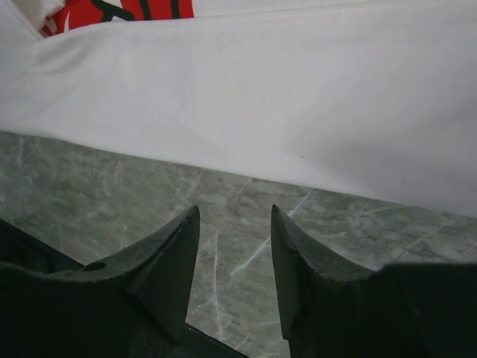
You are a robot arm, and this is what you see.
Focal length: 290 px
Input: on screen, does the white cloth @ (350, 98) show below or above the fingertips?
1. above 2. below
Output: 1. above
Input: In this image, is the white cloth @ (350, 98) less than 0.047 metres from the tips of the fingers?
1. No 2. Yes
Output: 1. No
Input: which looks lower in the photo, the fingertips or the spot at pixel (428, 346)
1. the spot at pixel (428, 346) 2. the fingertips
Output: 1. the spot at pixel (428, 346)
